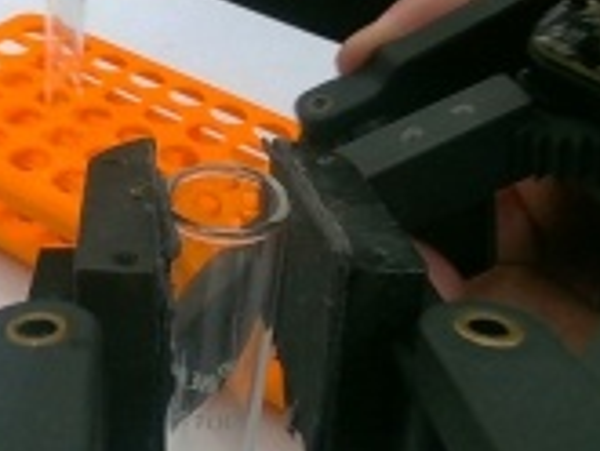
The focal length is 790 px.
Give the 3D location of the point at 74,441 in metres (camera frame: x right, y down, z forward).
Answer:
(-0.017, 0.016, 0.058)

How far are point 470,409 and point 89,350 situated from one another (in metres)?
0.032

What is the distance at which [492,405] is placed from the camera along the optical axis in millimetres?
68

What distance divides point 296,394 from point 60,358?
0.114 ft

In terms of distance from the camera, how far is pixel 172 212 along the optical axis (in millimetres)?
94

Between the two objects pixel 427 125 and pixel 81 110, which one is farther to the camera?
pixel 81 110

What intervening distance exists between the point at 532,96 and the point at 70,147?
0.213m

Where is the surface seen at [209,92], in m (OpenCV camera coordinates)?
(-0.044, -0.063, 0.374)

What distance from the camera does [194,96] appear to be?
376mm

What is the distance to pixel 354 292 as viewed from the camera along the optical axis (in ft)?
0.270

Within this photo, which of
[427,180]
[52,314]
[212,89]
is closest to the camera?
[52,314]

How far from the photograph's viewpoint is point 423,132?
0.495 feet

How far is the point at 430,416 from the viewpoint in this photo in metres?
0.075

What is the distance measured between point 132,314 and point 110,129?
268 mm

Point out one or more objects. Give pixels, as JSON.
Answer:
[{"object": "glass test tube", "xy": [220, 361]}]

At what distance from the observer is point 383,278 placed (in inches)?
3.22

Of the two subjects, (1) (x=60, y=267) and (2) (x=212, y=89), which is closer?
(1) (x=60, y=267)

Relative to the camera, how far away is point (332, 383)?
0.281ft
